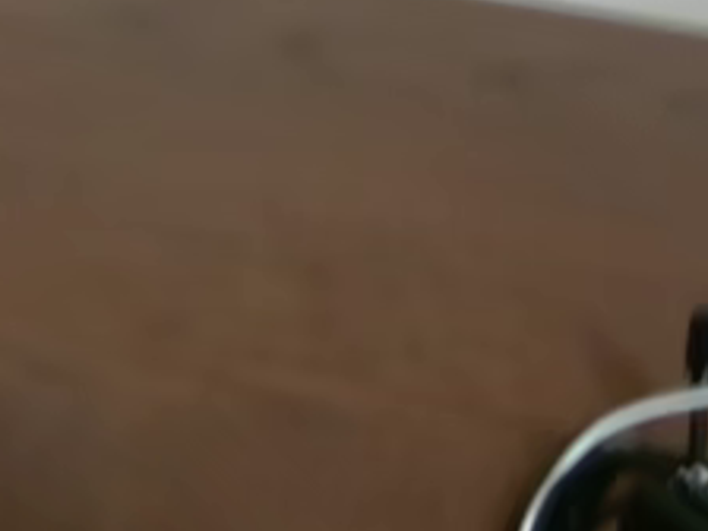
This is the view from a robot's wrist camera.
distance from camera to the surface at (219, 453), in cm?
30.8 cm.
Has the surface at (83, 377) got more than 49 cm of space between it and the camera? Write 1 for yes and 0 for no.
0
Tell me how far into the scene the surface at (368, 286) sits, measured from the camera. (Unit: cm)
38.6 cm.
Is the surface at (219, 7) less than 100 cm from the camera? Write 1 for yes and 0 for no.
1
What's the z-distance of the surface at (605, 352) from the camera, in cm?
39.1 cm.
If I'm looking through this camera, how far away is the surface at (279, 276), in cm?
37.6 cm.
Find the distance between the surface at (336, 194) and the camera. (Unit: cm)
42.6 cm.
